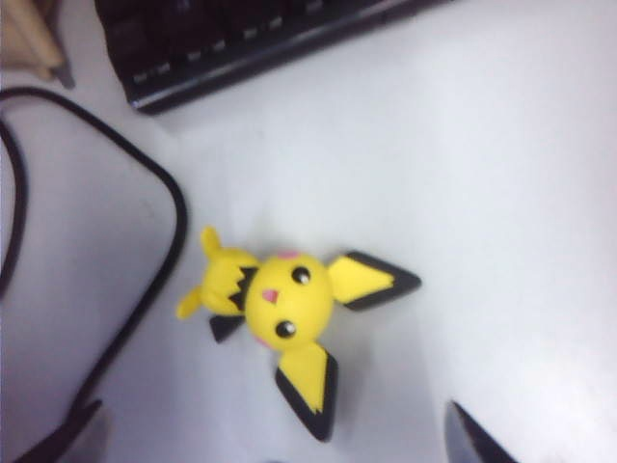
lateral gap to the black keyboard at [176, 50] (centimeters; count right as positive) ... -4.4
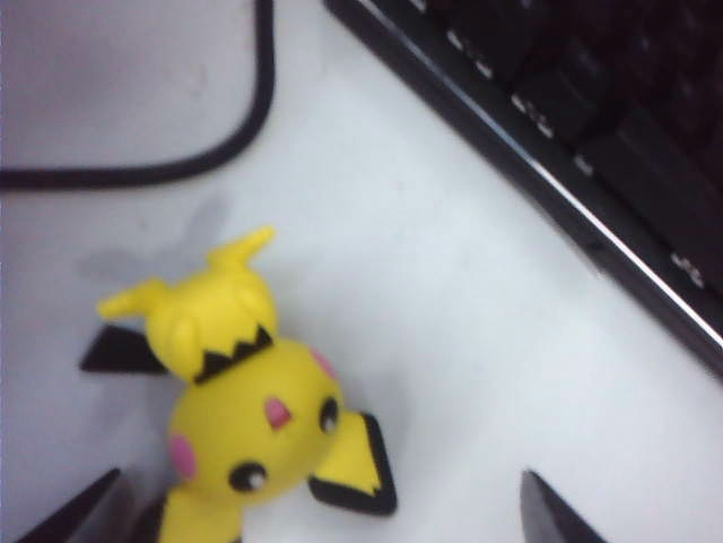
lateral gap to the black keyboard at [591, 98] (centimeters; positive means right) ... 6.5
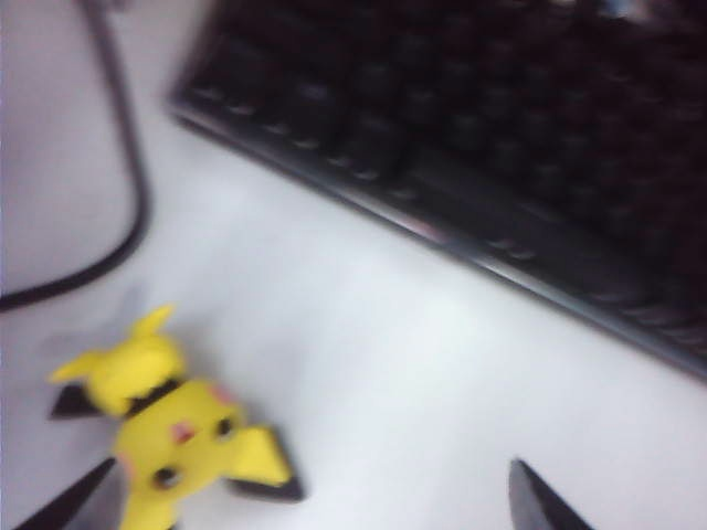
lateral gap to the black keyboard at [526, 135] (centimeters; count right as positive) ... 7.0
